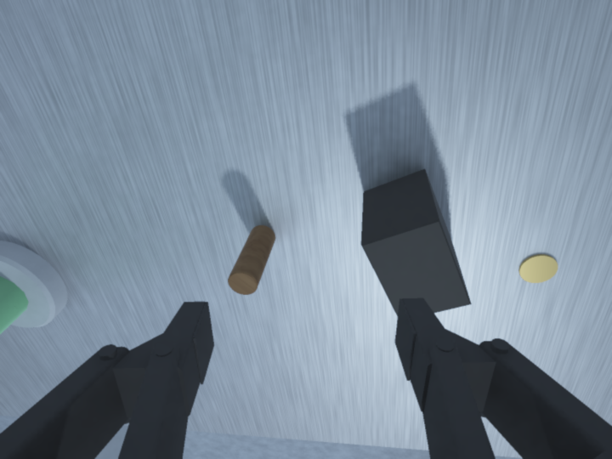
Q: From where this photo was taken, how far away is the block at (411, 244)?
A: 20.4cm.
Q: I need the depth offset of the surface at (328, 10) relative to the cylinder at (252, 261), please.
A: -4.4cm.
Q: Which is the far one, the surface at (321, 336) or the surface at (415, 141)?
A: The surface at (321, 336).
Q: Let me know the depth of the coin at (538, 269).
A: 27.4cm.
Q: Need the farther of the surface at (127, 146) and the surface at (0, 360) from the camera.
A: The surface at (0, 360).
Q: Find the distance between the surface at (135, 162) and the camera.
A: 27.7cm.
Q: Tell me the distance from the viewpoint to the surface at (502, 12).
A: 19.8cm.
